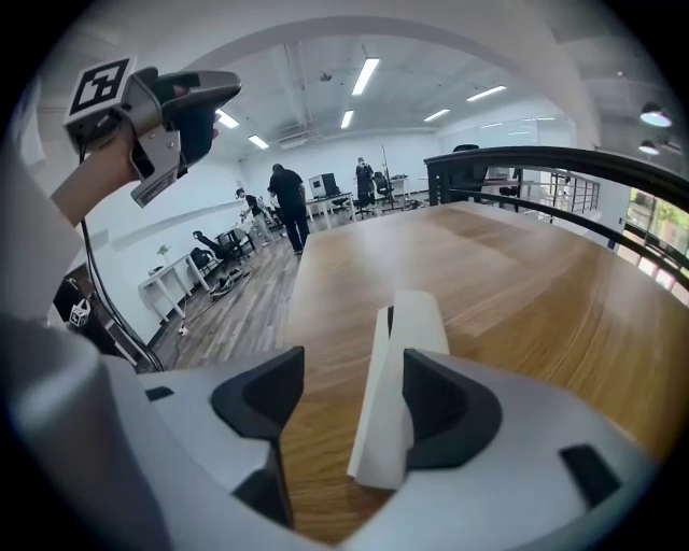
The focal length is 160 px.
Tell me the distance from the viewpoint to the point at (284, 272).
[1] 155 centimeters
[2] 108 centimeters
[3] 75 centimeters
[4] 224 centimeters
[4] 224 centimeters

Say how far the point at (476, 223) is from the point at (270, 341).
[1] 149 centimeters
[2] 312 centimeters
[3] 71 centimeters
[1] 149 centimeters

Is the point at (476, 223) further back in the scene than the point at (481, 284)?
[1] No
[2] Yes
[2] Yes

